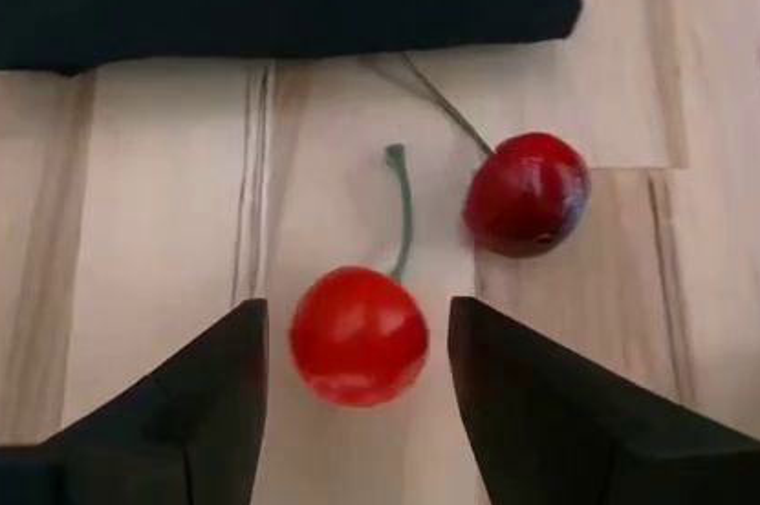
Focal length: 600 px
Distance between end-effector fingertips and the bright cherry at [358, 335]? Around 0.3 in, I'd say.
